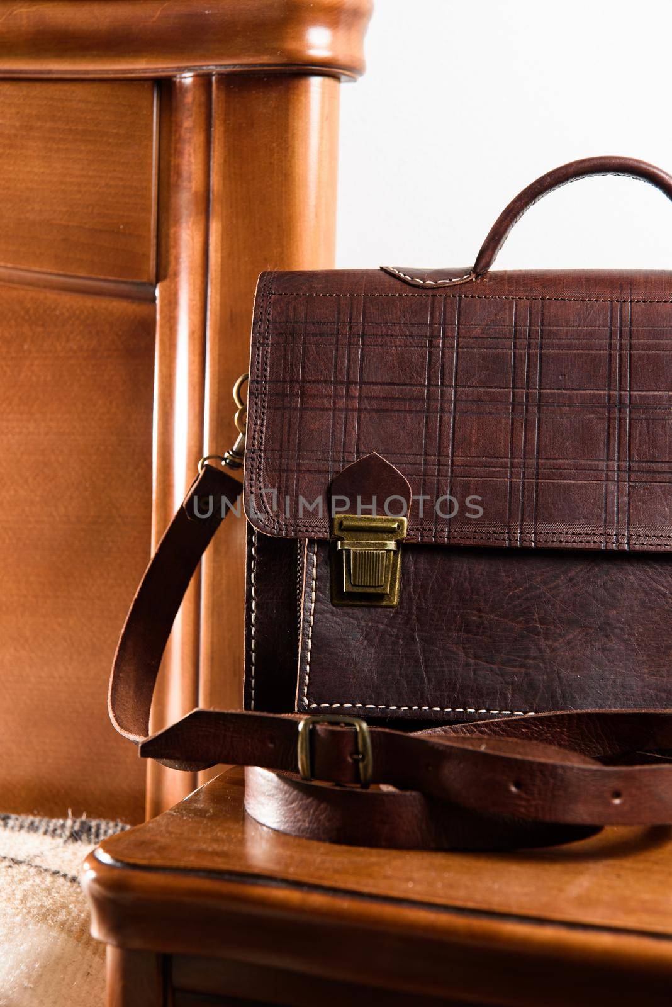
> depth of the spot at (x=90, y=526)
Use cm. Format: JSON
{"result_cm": 101.5}
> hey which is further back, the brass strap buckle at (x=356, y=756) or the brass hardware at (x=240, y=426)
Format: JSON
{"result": "brass hardware"}
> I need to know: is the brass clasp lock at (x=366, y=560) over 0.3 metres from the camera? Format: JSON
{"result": true}
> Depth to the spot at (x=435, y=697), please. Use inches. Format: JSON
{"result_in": 31.8}
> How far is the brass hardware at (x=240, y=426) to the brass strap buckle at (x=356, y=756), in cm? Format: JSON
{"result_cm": 29.6}
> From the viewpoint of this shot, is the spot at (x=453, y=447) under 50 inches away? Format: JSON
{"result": true}
